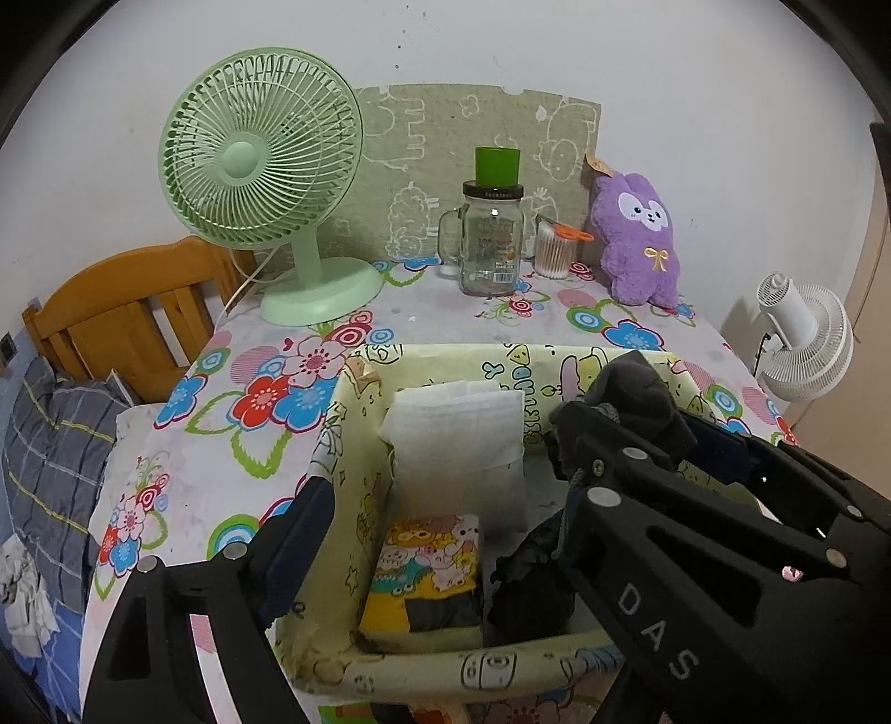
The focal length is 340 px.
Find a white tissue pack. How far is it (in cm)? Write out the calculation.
Position in the image: (457, 440)
Edge pixels: (450, 382), (454, 514)
Apparent size = √((454 - 450)² + (514 - 382)²) = 132 px
Actual size ≈ 6.9 cm
Distance from the camera = focal length · actual size / apparent size = 340 · 6.9 / 132 = 17.8 cm
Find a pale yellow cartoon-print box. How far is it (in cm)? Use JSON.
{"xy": [357, 440], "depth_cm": 16.2}
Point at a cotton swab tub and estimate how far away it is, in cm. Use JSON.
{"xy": [554, 254], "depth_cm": 44.5}
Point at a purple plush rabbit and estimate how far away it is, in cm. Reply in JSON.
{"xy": [638, 240], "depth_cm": 38.6}
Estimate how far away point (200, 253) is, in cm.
42.3
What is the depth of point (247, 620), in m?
0.05
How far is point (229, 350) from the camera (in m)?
0.35
